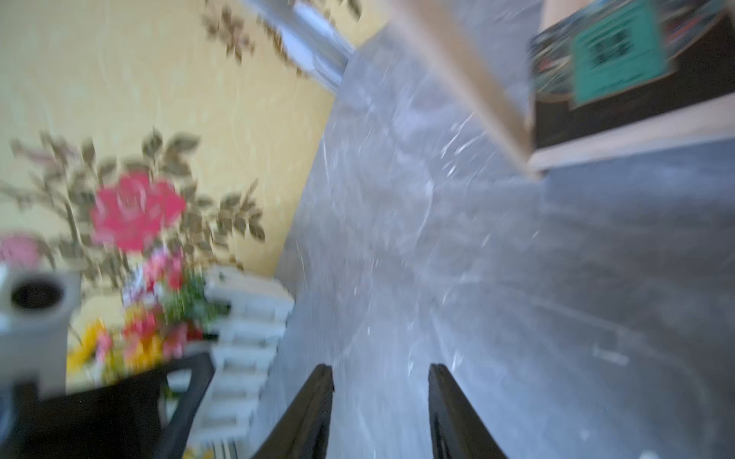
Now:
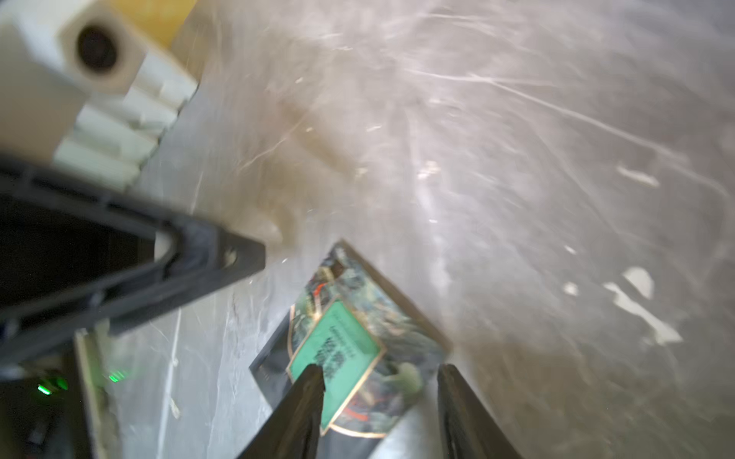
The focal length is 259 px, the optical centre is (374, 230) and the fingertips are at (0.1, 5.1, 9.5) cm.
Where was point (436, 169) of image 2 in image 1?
[461, 360]
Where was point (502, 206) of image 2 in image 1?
[517, 392]
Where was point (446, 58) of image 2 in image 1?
[443, 264]
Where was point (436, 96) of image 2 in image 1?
[445, 295]
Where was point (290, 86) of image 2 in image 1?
[350, 296]
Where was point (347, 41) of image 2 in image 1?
[378, 255]
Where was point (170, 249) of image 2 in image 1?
out of view
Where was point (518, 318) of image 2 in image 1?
out of view
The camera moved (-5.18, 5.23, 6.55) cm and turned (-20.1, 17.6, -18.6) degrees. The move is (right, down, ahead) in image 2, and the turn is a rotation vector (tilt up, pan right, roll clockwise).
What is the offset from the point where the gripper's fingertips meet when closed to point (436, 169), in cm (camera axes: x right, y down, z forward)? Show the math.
Match in image 1: (461, 360)
Lens distortion: small, but non-square pixels can throw off triangulation
Depth ≈ 14.0 cm
Right of the camera ≈ 3.3 cm
Down from the camera ≈ -3.1 cm
From the fingertips = (right, down, depth) − fingertips = (3.3, -3.1, 14.0) − (0.1, 5.1, 9.5) = (3.2, -8.2, 4.5) cm
Between the fingers? no
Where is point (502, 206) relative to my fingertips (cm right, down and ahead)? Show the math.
Match in image 1: (517, 392)
Lens distortion: small
Corrected for the turn = (517, 392) rotated by (20.1, -17.6, 18.6) degrees = (382, 295)
Parallax in x = 382 − 502 = -120 px
Pixels from centre = 382 − 374 = 8 px
Depth = (focal length × move right − pixels from centre × move ahead) / parallax = (259 × (-5.18) − 8 × 6.55) / (-120) = (-1341.62 − 52.4) / (-120) = -1394.02 / (-120) = 11.6 cm
Right of the camera = (x − centre x) × depth / focal length = (502 − 374) × 11.6 / 259 = 5.7 cm
Down from the camera = (y − centre y) × depth / focal length = (206 − 230) × 11.6 / 259 = -1.1 cm
From the fingertips = (right, down, depth) − fingertips = (5.7, -1.1, 11.6) − (0.1, 5.1, 9.5) = (5.6, -6.2, 2.1) cm
Between the fingers? no
